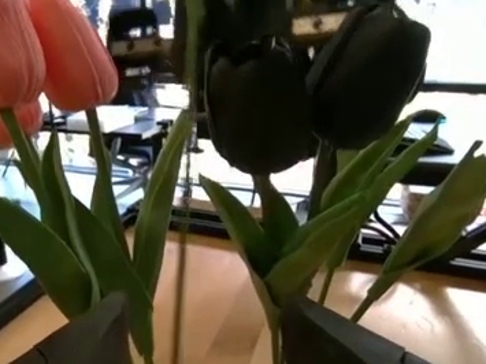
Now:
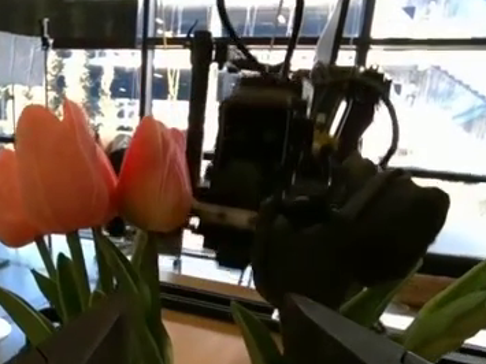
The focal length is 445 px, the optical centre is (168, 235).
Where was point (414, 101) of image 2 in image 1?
[435, 8]
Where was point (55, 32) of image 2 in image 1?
out of view
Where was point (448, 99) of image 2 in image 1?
[473, 2]
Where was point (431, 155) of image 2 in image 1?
[452, 65]
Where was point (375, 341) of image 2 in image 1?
on the gripper
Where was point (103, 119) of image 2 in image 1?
hidden
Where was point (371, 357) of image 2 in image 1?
on the gripper
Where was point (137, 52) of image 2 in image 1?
out of view
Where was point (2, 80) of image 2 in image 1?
out of view
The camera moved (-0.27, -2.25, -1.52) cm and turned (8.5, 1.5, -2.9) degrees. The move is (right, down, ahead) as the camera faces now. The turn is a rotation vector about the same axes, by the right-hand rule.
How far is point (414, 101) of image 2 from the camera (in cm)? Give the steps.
Same point in image 1: (435, 8)
Lens distortion: small
Without the rotation = (435, 8) rotated by (-8.5, -1.5, 2.9) degrees = (413, 101)
Parallax in x = 413 - 414 = -1 px, too small to triangulate
Estimated depth ≈ 295.2 cm
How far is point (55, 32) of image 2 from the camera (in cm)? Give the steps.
Same point in image 1: out of view, so can't triangulate
Estimated depth ≈ 327.9 cm
